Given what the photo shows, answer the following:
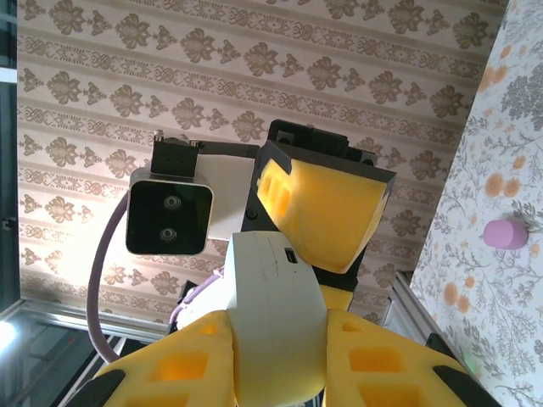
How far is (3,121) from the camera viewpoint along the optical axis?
2596 millimetres

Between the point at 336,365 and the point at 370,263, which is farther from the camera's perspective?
the point at 370,263

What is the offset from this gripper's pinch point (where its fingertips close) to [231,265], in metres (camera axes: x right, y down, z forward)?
(-0.014, -0.017, 0.004)

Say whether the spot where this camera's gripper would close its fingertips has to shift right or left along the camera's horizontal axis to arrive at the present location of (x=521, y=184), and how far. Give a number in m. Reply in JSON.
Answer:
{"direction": "right", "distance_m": 0.357}

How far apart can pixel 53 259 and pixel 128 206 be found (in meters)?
0.830

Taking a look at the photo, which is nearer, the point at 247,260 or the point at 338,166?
the point at 247,260

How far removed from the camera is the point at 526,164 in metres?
0.472

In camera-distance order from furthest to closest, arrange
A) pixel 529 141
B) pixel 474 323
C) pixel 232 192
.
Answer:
pixel 474 323 → pixel 529 141 → pixel 232 192

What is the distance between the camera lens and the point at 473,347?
502 mm

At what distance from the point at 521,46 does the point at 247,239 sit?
0.654m

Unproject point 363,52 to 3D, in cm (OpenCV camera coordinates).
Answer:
(18.7, -31.5, 68.6)

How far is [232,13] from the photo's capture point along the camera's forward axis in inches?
26.41

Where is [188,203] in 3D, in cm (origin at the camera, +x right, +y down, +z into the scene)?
(-4.3, 0.0, 16.9)

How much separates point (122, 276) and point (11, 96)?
2.632m

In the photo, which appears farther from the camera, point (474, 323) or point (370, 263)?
point (370, 263)

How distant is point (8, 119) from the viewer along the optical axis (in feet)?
8.533

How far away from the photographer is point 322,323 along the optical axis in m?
0.085

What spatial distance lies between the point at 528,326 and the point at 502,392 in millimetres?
97

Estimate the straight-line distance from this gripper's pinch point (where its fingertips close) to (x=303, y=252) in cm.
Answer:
2.4

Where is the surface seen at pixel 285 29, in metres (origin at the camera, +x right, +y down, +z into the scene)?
(0.024, -0.358, 0.677)

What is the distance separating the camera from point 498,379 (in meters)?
0.445

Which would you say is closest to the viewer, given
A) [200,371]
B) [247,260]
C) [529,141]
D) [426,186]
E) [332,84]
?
[200,371]

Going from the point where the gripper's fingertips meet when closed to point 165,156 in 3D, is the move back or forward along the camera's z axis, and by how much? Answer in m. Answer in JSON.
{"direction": "forward", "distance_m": 0.076}

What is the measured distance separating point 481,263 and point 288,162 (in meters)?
0.531

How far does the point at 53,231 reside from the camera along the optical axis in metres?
0.802

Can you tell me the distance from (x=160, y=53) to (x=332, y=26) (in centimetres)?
36.1

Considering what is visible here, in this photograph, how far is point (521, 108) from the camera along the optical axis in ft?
1.655
